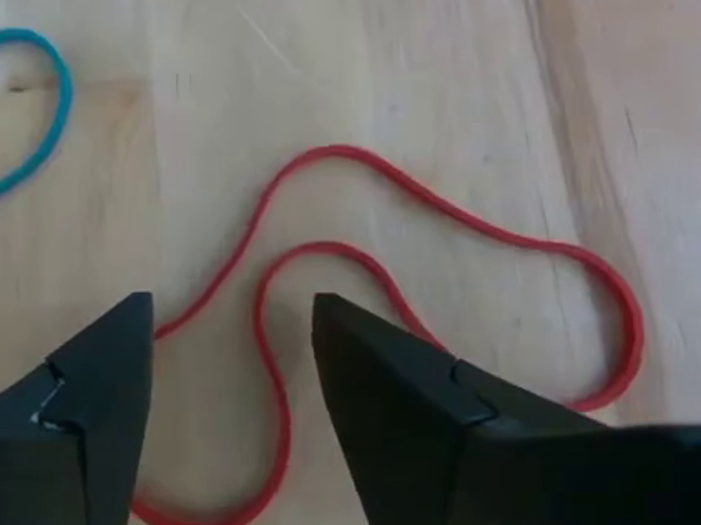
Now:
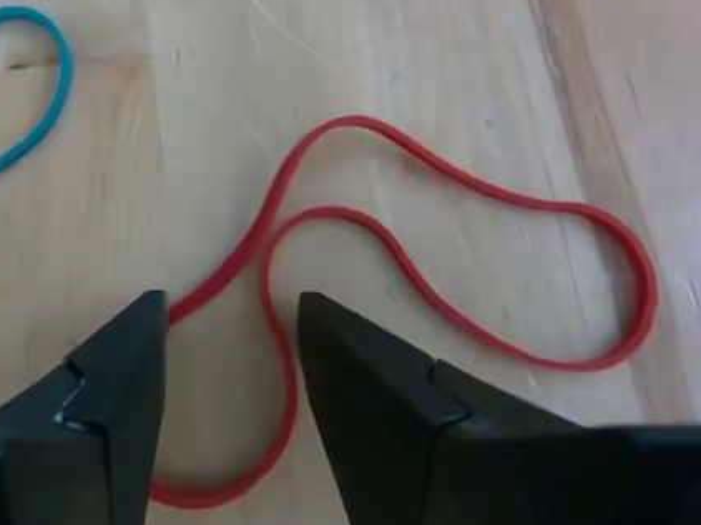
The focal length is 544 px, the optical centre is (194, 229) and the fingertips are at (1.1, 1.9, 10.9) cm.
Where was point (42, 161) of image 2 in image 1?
[39, 187]
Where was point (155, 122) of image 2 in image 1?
[152, 148]
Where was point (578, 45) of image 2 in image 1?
[579, 82]
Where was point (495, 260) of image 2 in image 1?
[488, 297]
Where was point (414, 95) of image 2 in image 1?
[411, 128]
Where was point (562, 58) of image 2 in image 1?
[562, 96]
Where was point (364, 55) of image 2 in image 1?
[361, 87]
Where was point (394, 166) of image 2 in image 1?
[388, 199]
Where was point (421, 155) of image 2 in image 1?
[414, 189]
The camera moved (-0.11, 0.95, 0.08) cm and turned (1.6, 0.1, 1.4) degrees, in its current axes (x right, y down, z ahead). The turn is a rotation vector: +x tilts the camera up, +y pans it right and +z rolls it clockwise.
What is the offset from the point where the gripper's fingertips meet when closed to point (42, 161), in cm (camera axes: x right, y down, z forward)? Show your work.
Same point in image 1: (39, 187)
Lens distortion: small
With the camera's turn undone = (39, 187) rotated by (-1.6, -0.1, -1.4) degrees = (37, 206)
Parallax in y = 206 − 161 = 45 px
Pixels from centre = 206 − 229 = -23 px
Depth = (focal length × move down − pixels from centre × move ahead) ÷ parallax = (544 × 0.95 − (-23) × 0.08) ÷ 45 = (516.8 − (-1.84)) ÷ 45 = 518.64 ÷ 45 = 11.5 cm
Right of the camera = (x − centre x) × depth ÷ focal length = (42 − 194) × 11.5 ÷ 544 = -3.2 cm
Down from the camera = (y − centre y) × depth ÷ focal length = (161 − 229) × 11.5 ÷ 544 = -1.4 cm
From the fingertips = (right, down, depth) − fingertips = (-3.2, -1.4, 11.5) − (1.1, 1.9, 10.9) = (-4.3, -3.3, 0.6) cm
Between the fingers? no
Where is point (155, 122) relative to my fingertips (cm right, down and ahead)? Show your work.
Same point in image 1: (152, 148)
Lens distortion: small
With the camera's turn undone = (152, 148) rotated by (-1.6, -0.1, -1.4) degrees = (149, 165)
Parallax in y = 165 − 122 = 43 px
Pixels from centre = 165 − 229 = -64 px
Depth = (focal length × move down − pixels from centre × move ahead) ÷ parallax = (544 × 0.95 − (-64) × 0.08) ÷ 43 = (516.8 − (-5.12)) ÷ 43 = 521.92 ÷ 43 = 12.1 cm
Right of the camera = (x − centre x) × depth ÷ focal length = (155 − 194) × 12.1 ÷ 544 = -0.9 cm
Down from the camera = (y − centre y) × depth ÷ focal length = (122 − 229) × 12.1 ÷ 544 = -2.4 cm
From the fingertips = (right, down, depth) − fingertips = (-0.9, -2.4, 12.1) − (1.1, 1.9, 10.9) = (-2.0, -4.3, 1.2) cm
Between the fingers? no
